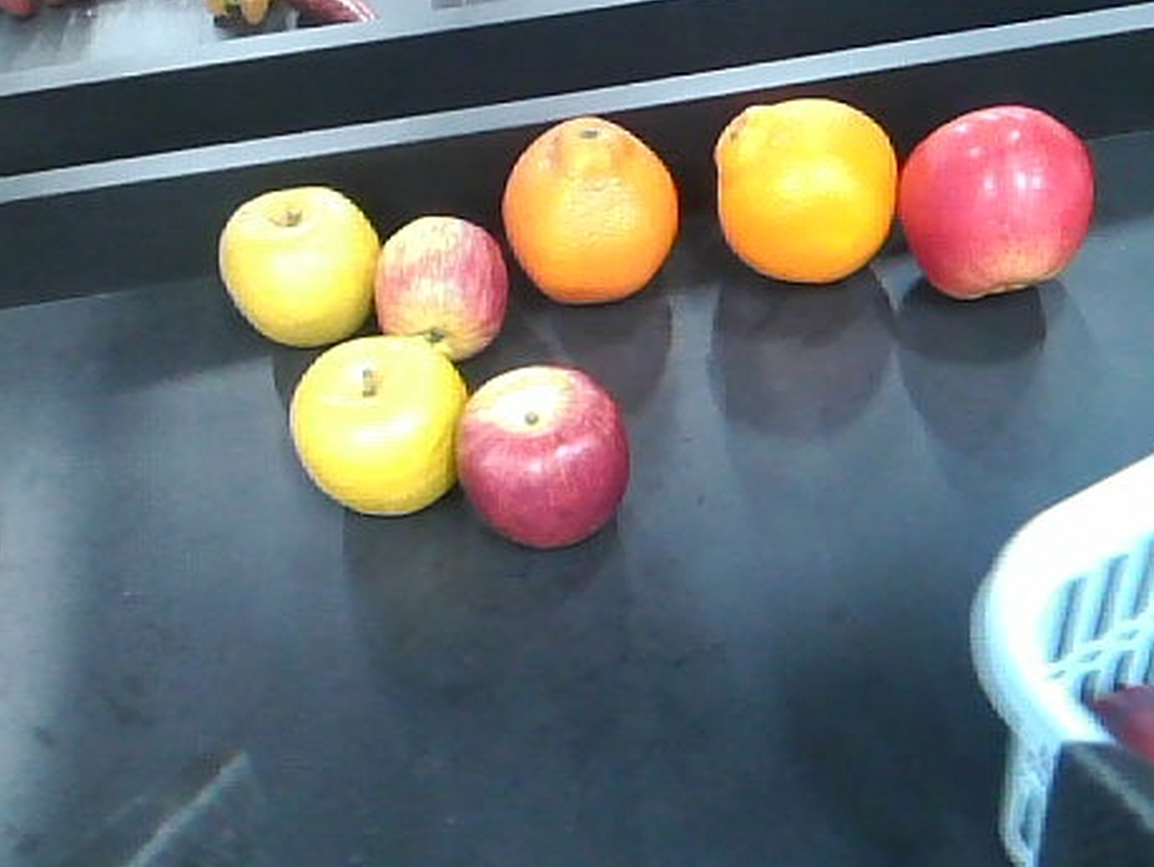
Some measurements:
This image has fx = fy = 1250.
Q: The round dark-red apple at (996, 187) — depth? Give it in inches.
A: The depth is 23.4 inches.
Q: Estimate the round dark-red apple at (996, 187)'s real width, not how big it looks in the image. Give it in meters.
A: Probably around 0.091 meters.
